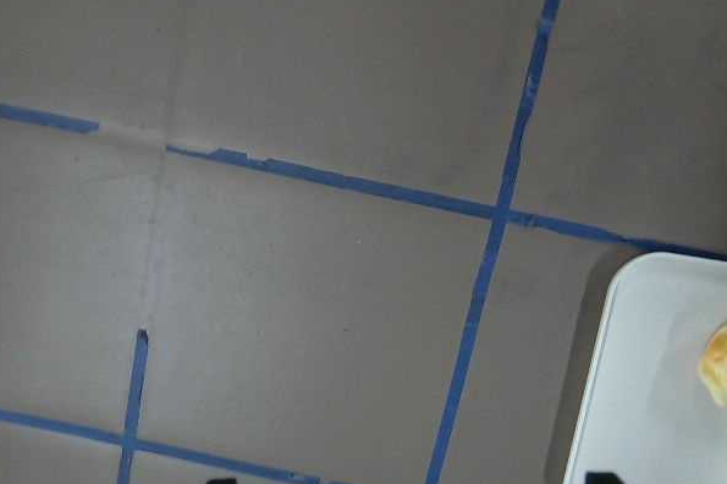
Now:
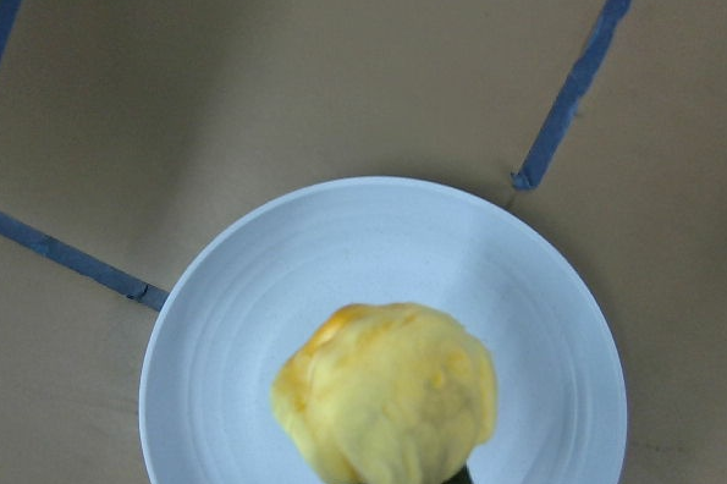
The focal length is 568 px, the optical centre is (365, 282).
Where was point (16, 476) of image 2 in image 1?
out of view
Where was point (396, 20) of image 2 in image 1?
out of view
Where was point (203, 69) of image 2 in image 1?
out of view
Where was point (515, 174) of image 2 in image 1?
out of view
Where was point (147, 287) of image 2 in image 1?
out of view
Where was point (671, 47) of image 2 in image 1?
out of view
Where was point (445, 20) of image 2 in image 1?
out of view
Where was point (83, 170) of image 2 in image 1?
out of view
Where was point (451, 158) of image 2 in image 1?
out of view
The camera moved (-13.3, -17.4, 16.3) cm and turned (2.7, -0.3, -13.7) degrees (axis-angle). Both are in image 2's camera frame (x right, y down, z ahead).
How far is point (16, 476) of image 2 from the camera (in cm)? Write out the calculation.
Match in image 1: out of view, so can't triangulate
Estimated depth ≈ 28.2 cm
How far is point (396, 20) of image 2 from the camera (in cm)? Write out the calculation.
Match in image 1: out of view, so can't triangulate
Estimated depth ≈ 24.2 cm
